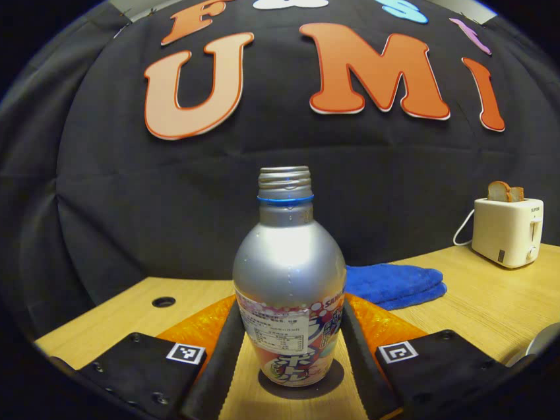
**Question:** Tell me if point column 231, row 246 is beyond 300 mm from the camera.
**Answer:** yes

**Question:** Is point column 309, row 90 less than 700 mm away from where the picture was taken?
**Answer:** yes

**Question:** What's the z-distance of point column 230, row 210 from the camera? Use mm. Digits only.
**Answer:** 395

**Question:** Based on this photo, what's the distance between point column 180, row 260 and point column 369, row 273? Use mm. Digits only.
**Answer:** 397

